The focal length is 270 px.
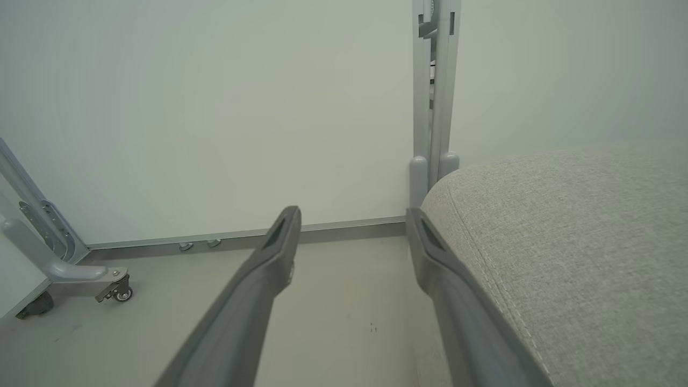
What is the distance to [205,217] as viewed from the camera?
674 millimetres

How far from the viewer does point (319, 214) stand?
2.177 feet

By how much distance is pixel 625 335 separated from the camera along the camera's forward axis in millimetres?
120

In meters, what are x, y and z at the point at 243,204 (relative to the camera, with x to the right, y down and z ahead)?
(-0.248, 0.028, 0.652)

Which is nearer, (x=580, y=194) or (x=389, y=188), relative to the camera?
(x=580, y=194)

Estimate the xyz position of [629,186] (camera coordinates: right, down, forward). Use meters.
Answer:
(0.227, -0.006, 0.198)

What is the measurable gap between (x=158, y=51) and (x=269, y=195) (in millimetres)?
359

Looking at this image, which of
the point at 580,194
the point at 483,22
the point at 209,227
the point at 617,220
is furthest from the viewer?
the point at 209,227

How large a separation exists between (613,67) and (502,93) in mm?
210

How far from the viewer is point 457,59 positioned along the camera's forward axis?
48.0 centimetres

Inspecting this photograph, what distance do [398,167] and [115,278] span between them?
72.2 cm

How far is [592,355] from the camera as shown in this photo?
0.122 metres

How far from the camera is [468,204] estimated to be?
9.90 inches

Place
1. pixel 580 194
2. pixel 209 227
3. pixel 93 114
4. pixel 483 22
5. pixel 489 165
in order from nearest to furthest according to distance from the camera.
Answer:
pixel 580 194
pixel 489 165
pixel 483 22
pixel 93 114
pixel 209 227

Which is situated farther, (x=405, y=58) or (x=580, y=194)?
(x=405, y=58)

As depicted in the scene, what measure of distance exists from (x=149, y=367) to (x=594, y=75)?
102.2 centimetres

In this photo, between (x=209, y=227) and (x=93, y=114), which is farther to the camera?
(x=209, y=227)

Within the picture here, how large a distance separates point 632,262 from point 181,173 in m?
0.726

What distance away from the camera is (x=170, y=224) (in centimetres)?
68.8

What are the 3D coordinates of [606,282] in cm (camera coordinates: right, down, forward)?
(15.0, 5.1, 14.3)

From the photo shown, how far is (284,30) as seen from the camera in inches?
18.21

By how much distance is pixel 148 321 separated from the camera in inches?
22.80
